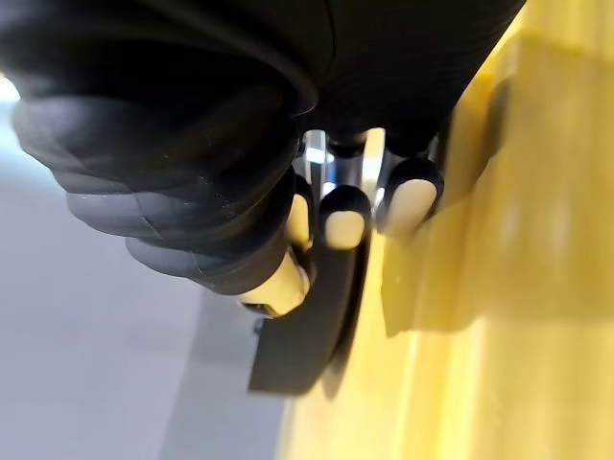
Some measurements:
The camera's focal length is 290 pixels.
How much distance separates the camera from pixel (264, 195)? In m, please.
Pixel (264, 195) sits about 0.067 meters away.

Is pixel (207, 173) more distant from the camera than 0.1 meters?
No

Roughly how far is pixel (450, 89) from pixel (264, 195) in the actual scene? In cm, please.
Straight line: 5.4 centimeters.

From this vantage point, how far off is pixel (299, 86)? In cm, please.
6.1 centimeters.

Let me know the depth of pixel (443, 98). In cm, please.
Looks like 7.6 centimeters.

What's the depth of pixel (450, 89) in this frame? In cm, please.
Depth: 7.3 centimeters.

